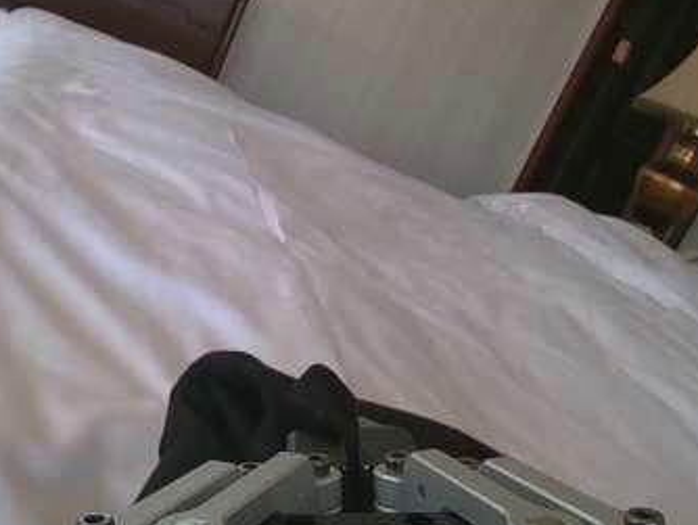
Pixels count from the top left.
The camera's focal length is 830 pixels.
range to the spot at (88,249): 486 mm
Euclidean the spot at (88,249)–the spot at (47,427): 214 mm
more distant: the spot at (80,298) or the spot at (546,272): The spot at (546,272)
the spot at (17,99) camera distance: 787 mm
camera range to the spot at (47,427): 288 mm
